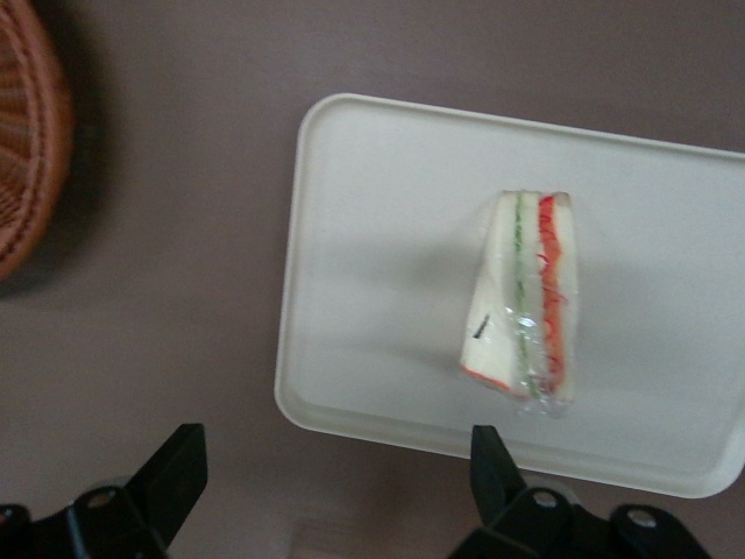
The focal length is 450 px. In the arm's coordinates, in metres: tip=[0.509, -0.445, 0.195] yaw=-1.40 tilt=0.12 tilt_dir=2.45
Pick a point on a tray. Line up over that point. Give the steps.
Tray: pixel (373, 280)
Where the gripper would land: (381, 292)
Offset right in the image ≈ -0.006 m
Offset up in the image ≈ 0.010 m
Image right, in the arm's axes = (cos(yaw), sin(yaw)) = (cos(-1.40), sin(-1.40)) = (0.170, -0.985)
Image up, in the arm's axes = (-sin(yaw), cos(yaw)) = (0.985, 0.170)
Move = offset right × image right + offset up × image up = -0.006 × (0.170, -0.985) + 0.010 × (0.985, 0.170) = (0.009, 0.008) m
Goal = tip + move = (0.509, -0.445) + (0.009, 0.008) = (0.518, -0.437) m
Length of the move = √(0.009² + 0.008²) = 0.012 m
Lined up before the move (within 0.02 m)? 0.012 < 0.02, so yes
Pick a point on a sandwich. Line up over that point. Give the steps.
Sandwich: pixel (524, 301)
Where the gripper would land: (381, 292)
Offset right in the image ≈ 0.096 m
Offset up in the image ≈ 0.009 m
Image right, in the arm's axes = (cos(yaw), sin(yaw)) = (cos(-1.40), sin(-1.40)) = (0.170, -0.985)
Image up, in the arm's axes = (-sin(yaw), cos(yaw)) = (0.985, 0.170)
Move = offset right × image right + offset up × image up = 0.096 × (0.170, -0.985) + 0.009 × (0.985, 0.170) = (0.025, -0.093) m
Goal = tip + move = (0.509, -0.445) + (0.025, -0.093) = (0.534, -0.538) m
Length of the move = √(0.025² + (-0.093)²) = 0.096 m
Lined up before the move (within 0.02 m)? 0.096 ≥ 0.02, so no
